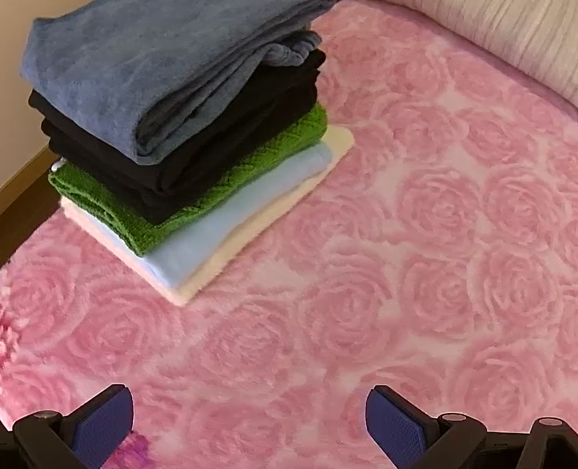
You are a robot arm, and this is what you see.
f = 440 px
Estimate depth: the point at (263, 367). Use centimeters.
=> 48 cm
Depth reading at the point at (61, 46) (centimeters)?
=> 40 cm
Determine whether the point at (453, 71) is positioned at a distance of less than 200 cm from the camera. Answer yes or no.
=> Yes
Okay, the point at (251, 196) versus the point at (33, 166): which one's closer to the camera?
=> The point at (251, 196)
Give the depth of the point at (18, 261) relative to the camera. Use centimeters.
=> 56 cm
